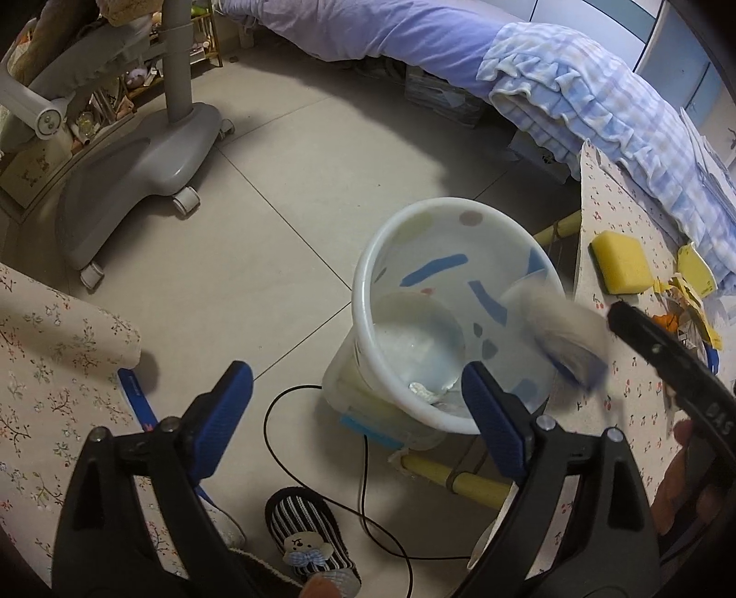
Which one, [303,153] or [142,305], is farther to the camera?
[303,153]

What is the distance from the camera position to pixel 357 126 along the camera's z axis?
0.721m

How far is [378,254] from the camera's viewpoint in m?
0.197

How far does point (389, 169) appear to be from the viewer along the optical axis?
2.147 ft

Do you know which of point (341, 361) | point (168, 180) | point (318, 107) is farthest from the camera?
point (318, 107)

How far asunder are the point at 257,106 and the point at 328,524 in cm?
110.6

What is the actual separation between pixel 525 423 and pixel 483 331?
27.9 centimetres

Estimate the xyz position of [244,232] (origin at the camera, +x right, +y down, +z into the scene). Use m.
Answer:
(-0.235, -0.120, 0.555)

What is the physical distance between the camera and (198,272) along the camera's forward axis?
51.3 centimetres

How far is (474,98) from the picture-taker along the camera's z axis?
0.678 m

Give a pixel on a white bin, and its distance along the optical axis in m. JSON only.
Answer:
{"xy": [455, 317], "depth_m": 0.363}

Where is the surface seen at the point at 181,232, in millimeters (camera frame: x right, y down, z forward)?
(-398, -129, 547)

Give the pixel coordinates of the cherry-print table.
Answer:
[617, 400]

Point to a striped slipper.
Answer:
[308,533]

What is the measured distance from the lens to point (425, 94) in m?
0.738

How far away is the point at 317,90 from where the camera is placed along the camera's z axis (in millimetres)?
807

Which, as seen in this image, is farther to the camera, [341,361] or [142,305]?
[142,305]

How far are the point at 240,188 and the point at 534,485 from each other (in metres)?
0.704

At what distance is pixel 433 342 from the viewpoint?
36.6 cm

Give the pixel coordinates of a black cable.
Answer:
[365,457]

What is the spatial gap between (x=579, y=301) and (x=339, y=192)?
0.534 meters
